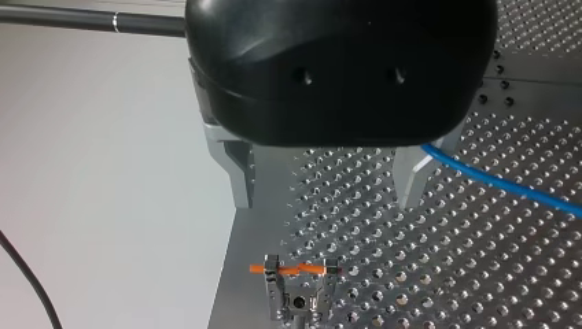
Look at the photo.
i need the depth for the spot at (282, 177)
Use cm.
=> 41.9 centimetres or so.
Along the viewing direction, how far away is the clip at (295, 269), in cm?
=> Roughly 18.8 centimetres from the viewpoint.
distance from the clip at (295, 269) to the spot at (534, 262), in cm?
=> They're about 27.4 centimetres apart.
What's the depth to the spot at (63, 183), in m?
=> Around 0.432 metres.
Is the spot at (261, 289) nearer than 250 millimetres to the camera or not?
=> No.
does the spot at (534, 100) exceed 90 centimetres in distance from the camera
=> No.
